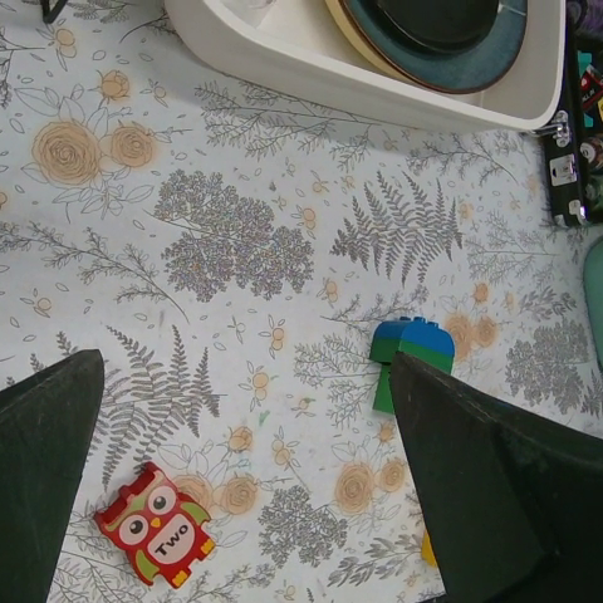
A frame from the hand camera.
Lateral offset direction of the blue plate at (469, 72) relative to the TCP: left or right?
right
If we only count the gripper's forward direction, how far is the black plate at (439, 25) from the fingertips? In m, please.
0.354 m
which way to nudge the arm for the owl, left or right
left
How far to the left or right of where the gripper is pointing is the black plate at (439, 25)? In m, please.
right by 0.154 m
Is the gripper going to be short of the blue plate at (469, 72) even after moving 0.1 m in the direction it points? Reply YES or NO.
YES
